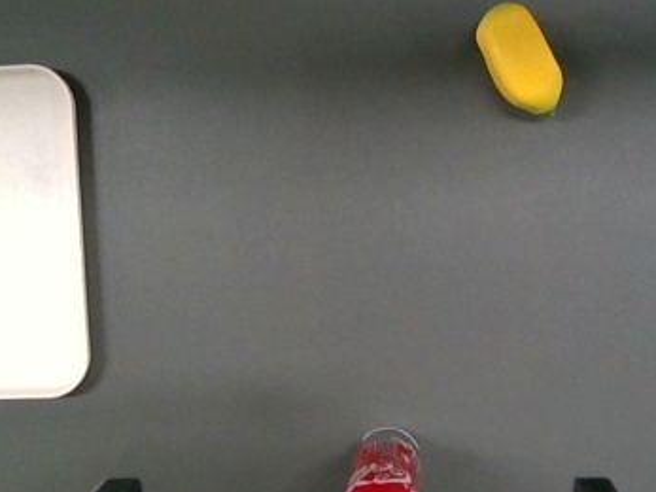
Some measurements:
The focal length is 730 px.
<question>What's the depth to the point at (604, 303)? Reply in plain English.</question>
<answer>From the lens, the point at (604, 303) is about 0.559 m away.</answer>
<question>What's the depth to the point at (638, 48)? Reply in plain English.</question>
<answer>From the lens, the point at (638, 48) is about 0.546 m away.</answer>
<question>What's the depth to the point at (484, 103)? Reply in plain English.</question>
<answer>From the lens, the point at (484, 103) is about 0.564 m away.</answer>
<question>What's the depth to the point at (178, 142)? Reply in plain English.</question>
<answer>From the lens, the point at (178, 142) is about 0.599 m away.</answer>
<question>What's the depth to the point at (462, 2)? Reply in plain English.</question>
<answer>From the lens, the point at (462, 2) is about 0.563 m away.</answer>
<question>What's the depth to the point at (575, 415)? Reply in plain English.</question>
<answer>From the lens, the point at (575, 415) is about 0.566 m away.</answer>
